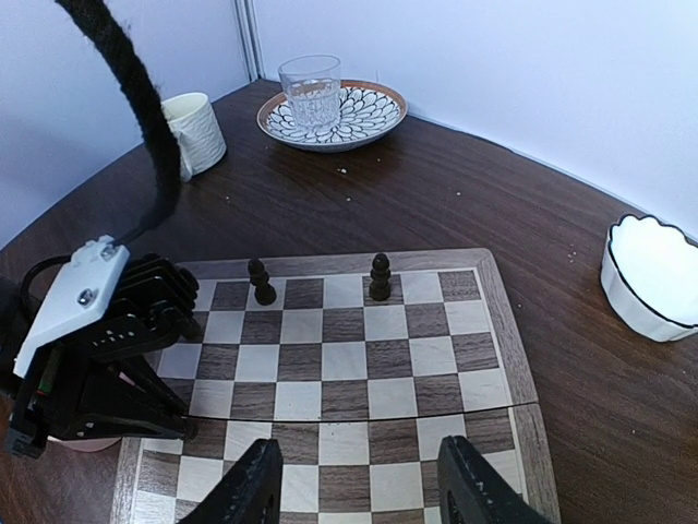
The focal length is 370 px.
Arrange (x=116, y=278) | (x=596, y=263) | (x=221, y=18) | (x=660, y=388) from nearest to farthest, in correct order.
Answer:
(x=116, y=278)
(x=660, y=388)
(x=596, y=263)
(x=221, y=18)

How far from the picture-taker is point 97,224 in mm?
403

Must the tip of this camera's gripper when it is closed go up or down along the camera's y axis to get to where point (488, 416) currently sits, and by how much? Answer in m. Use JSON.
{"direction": "down", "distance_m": 0.046}

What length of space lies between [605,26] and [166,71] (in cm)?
69.7

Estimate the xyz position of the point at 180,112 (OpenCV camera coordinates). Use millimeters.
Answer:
(-239, -201, 445)

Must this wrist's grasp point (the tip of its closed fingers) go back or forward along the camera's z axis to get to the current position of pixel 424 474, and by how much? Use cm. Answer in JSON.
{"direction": "forward", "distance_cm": 10.0}

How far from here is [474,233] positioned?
1.171 ft

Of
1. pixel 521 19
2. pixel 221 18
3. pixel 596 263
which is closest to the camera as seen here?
pixel 596 263

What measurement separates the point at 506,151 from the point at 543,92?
9.8cm

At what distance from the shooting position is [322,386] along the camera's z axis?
0.23 meters

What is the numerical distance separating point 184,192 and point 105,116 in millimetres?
276

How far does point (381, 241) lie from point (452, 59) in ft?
1.01

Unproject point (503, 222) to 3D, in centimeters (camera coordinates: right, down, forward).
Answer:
(15.7, -3.9, 36.7)

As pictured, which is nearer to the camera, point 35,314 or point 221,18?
point 35,314

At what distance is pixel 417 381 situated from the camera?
9.19 inches

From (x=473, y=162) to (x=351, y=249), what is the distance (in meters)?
0.21

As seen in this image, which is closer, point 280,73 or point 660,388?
point 660,388

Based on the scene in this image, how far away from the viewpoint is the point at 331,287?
0.29 m

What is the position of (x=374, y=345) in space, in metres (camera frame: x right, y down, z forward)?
(0.014, 0.060, 0.253)

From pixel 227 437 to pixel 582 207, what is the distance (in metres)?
0.43

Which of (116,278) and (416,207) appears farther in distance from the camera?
(416,207)

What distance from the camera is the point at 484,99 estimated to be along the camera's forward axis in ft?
1.54

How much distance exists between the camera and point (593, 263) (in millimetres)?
322

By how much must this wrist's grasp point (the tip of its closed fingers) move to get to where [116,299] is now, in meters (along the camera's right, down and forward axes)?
(-0.090, -0.040, 0.026)

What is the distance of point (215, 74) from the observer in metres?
0.66

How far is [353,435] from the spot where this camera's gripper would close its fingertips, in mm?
130

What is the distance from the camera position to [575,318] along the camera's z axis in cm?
28.3
